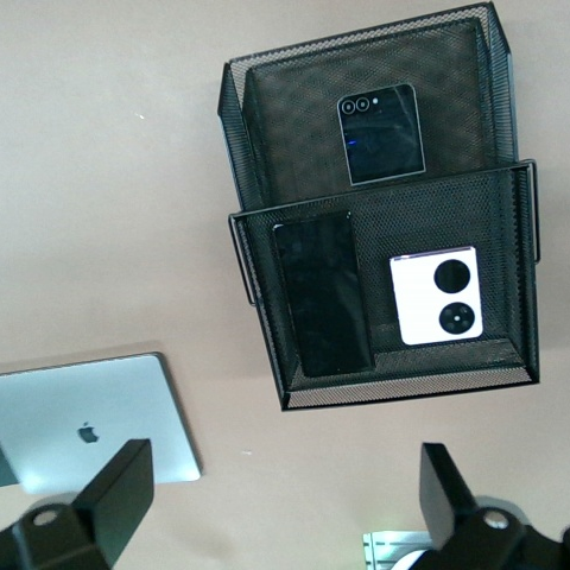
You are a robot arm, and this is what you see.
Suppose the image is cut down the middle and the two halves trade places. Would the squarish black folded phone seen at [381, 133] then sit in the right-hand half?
no
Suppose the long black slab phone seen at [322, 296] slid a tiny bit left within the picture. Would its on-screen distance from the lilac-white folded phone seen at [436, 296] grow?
yes
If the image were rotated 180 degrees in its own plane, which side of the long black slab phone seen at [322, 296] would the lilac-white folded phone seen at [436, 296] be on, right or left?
left
